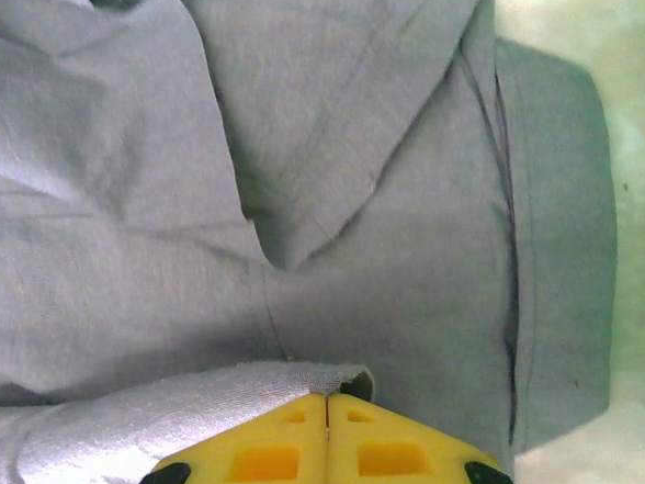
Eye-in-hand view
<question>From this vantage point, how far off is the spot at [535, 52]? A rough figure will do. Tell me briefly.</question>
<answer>Seen from the camera, the spot at [535, 52] lies at a depth of 16cm.</answer>
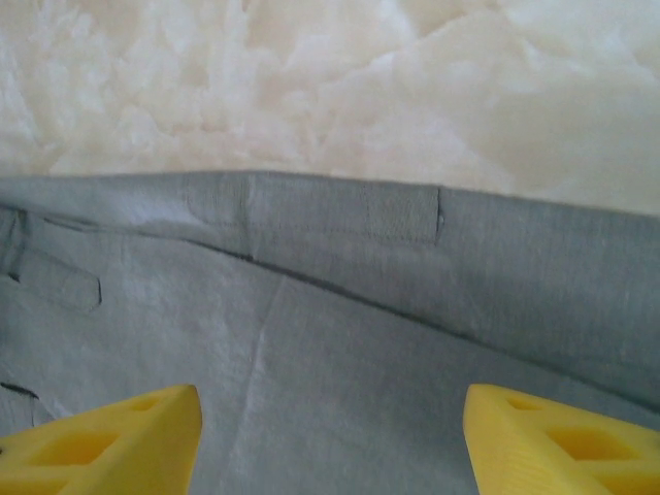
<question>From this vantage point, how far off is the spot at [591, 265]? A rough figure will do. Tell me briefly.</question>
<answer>Seen from the camera, the spot at [591, 265] lies at a depth of 15cm.</answer>
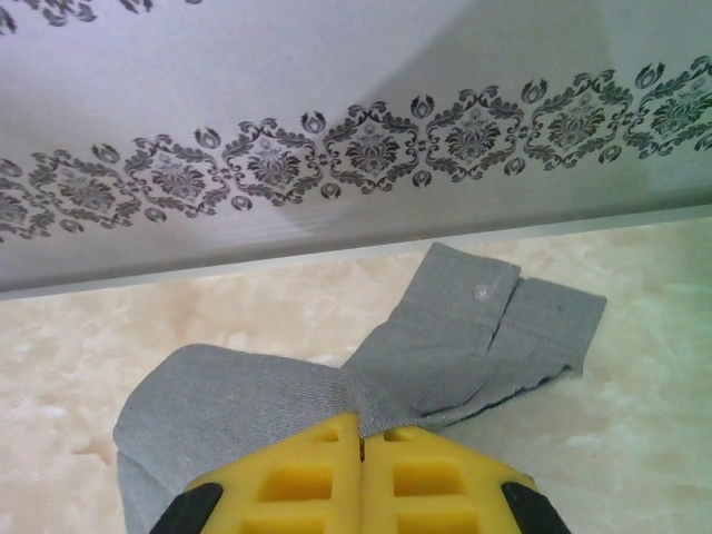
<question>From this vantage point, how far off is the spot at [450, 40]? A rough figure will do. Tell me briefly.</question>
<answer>Seen from the camera, the spot at [450, 40] lies at a depth of 20cm.</answer>
